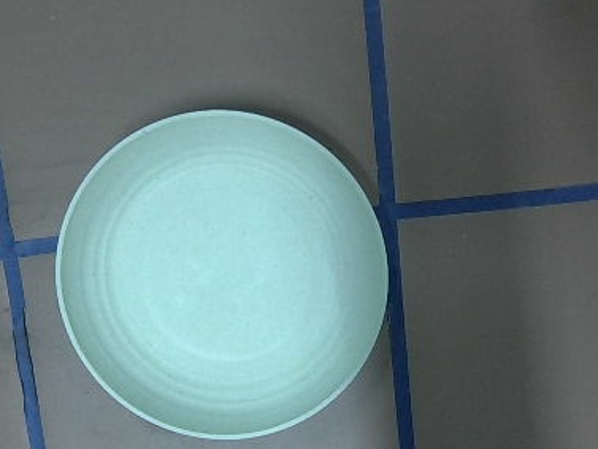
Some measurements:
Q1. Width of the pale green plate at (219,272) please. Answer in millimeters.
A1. Approx. 202 mm

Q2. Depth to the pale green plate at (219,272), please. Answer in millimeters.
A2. Approx. 467 mm

